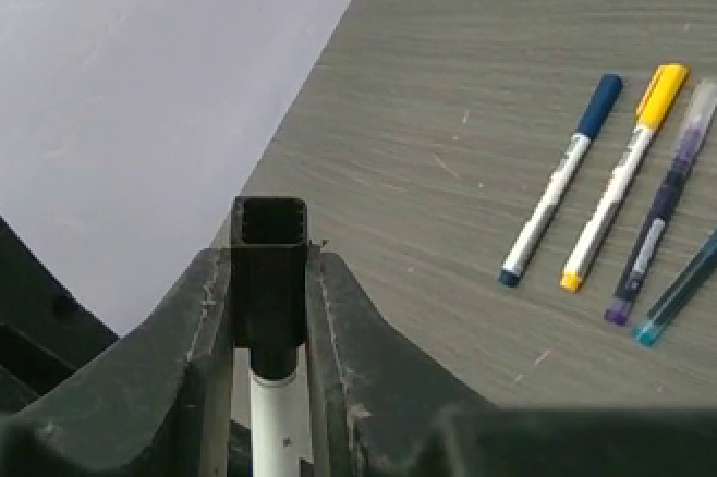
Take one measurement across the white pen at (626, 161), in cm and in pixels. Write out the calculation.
Real span ≈ 14.1 cm
Opposite edges: (564, 286), (675, 64)
Span in pixels = √((675 - 564)² + (286 - 64)²) = 248 px
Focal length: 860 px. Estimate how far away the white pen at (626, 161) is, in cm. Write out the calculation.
Distance = focal length × real span / span in pixels = 860 × 14.1 / 248 = 48.9 cm
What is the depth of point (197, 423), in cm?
8.2
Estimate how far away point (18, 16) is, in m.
0.74
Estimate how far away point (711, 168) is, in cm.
43.9
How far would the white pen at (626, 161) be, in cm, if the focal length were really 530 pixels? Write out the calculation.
Distance = focal length × real span / span in pixels = 530 × 14.1 / 248 = 30.1 cm
